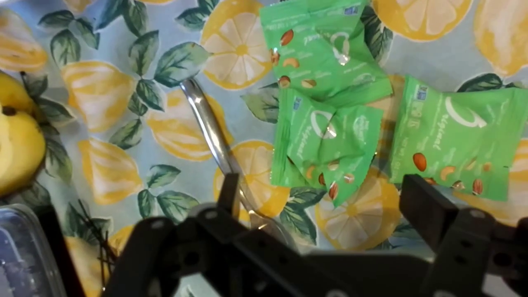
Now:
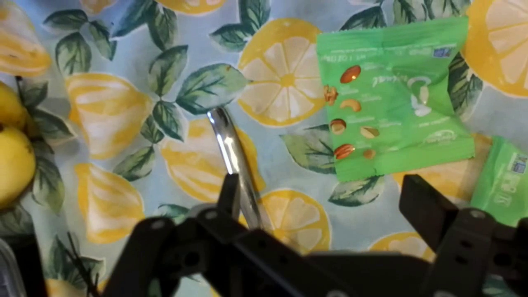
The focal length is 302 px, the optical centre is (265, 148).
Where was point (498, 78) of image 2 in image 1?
[404, 28]
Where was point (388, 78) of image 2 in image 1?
[314, 36]
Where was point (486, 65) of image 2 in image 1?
[394, 18]
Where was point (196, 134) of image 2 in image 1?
[173, 104]
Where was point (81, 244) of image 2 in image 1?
[90, 208]
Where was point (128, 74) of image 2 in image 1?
[111, 59]
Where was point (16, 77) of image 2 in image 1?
[21, 73]
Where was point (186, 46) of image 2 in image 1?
[157, 31]
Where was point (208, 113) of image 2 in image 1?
[181, 84]
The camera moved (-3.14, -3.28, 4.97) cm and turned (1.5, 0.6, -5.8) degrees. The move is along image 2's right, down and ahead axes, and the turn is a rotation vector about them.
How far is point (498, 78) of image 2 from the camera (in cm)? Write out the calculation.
Same point in image 1: (404, 28)
Lens distortion: small
Without the rotation = (404, 28) rotated by (-1.5, -0.6, 5.8) degrees = (410, 52)
Shift in x = 410 - 498 = -88 px
Pixels from centre = 410 - 265 = 145 px
Depth = (focal length · move right - pixels from centre · move ahead) / shift = (302 · (-3.14) - 145 · 4.97) / (-88) = (-948.28 - 720.65) / (-88) = -1668.93 / (-88) = 19.0 cm
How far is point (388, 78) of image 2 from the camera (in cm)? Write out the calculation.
Same point in image 1: (314, 36)
Lens distortion: small
Without the rotation = (314, 36) rotated by (-1.5, -0.6, 5.8) degrees = (321, 50)
Shift in x = 321 - 388 = -67 px
Pixels from centre = 321 - 265 = 56 px
Depth = (focal length · move right - pixels from centre · move ahead) / shift = (302 · (-3.14) - 56 · 4.97) / (-67) = (-948.28 - 278.32) / (-67) = -1226.6 / (-67) = 18.3 cm
